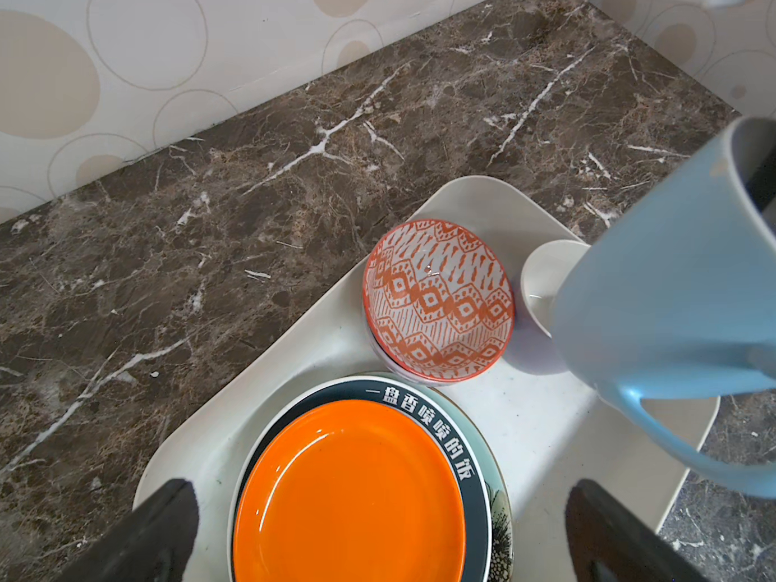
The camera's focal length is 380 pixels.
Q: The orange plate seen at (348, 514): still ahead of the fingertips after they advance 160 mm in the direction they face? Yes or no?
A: No
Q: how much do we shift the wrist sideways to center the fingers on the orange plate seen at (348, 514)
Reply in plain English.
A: To line the gripper up with the orange plate seen at (348, 514), it needs to move 2.0 cm to the left.
